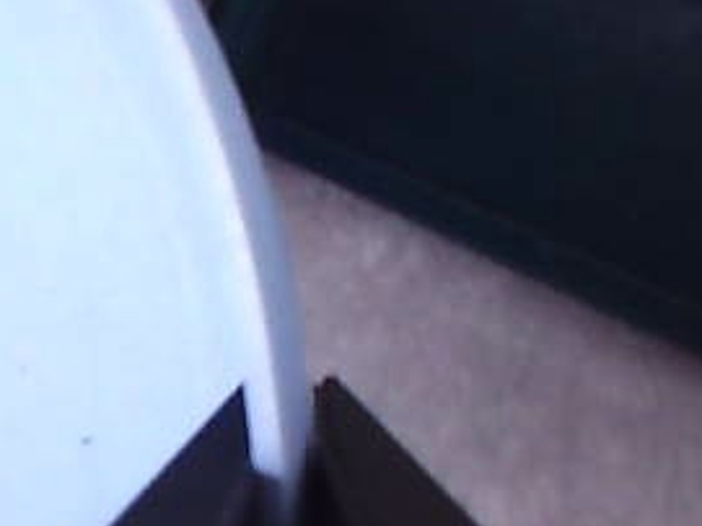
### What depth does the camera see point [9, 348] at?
6.1 inches

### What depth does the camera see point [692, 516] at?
11.4 inches

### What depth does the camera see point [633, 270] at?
11.8 inches

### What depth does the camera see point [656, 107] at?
12.0 inches

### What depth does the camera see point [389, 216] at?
12.9 inches

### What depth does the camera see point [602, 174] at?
12.1 inches

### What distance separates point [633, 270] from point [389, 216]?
2.7 inches

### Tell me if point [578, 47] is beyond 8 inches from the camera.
yes

